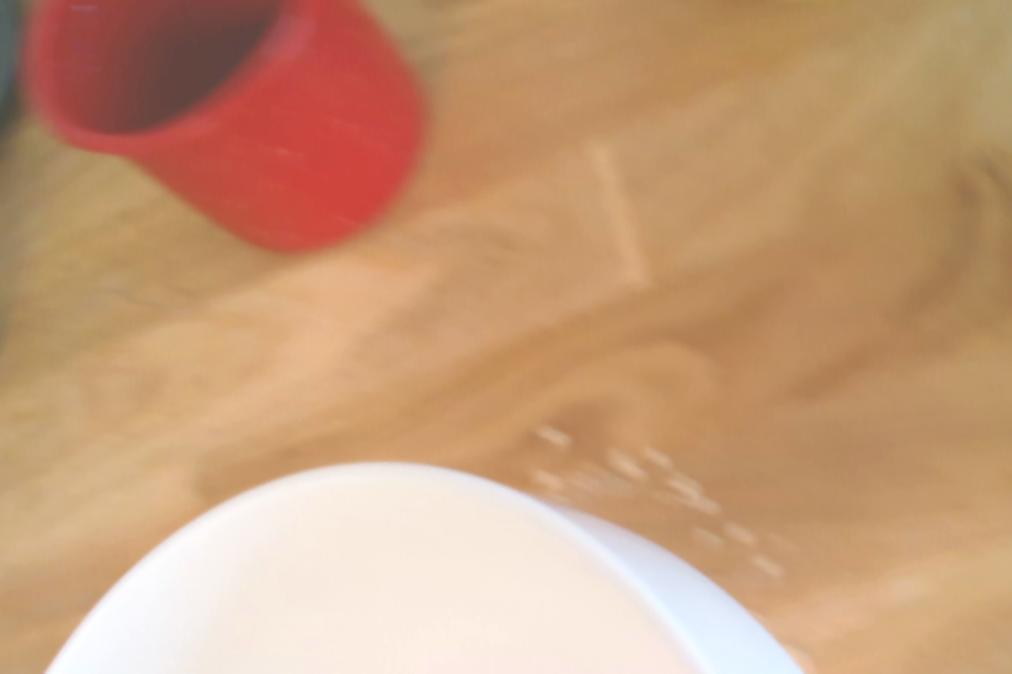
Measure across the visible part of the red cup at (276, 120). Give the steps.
True size ~ 10.0 cm
Edges: (47, 120), (420, 120)
Size in pixels = 420 - 47 = 373 px
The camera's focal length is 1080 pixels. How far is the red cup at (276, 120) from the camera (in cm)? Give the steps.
Distance = focal length * true size / size in pixels = 1080 * 10.0 / 373 = 29.0 cm
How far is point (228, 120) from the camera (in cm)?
26.8
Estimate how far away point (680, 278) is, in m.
0.299
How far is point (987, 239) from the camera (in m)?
0.277
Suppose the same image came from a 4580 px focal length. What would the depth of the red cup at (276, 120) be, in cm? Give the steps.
Distance = focal length * true size / size in pixels = 4580 * 10.0 / 373 = 122.8 cm
